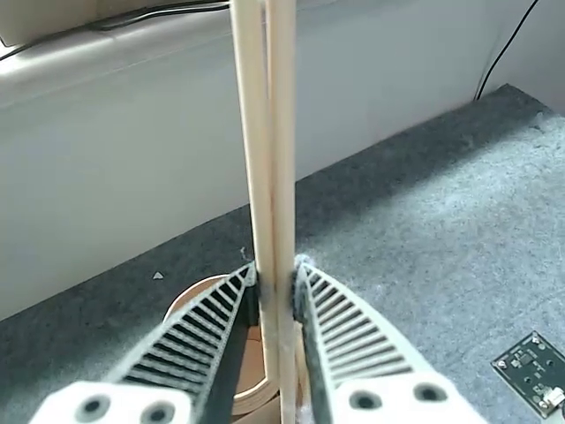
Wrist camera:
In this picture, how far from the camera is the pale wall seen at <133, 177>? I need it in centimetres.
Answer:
43.5
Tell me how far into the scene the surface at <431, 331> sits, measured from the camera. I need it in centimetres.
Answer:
40.7
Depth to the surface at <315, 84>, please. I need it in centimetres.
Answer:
48.2
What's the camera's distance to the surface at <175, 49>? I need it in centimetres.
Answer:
35.5
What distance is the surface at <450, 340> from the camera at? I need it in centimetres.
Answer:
39.9
